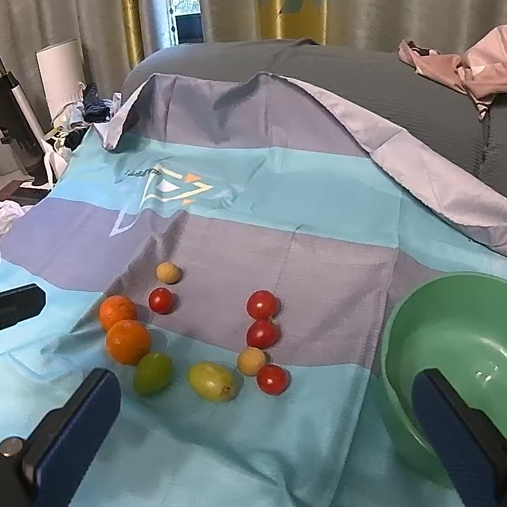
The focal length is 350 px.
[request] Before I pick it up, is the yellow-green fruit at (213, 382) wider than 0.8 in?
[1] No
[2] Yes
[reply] [2]
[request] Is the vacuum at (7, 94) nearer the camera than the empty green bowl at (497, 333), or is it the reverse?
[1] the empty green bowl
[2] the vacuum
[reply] [1]
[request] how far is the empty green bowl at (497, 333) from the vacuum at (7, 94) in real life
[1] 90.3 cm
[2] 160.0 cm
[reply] [2]
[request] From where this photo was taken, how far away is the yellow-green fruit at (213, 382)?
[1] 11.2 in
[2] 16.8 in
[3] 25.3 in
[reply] [1]
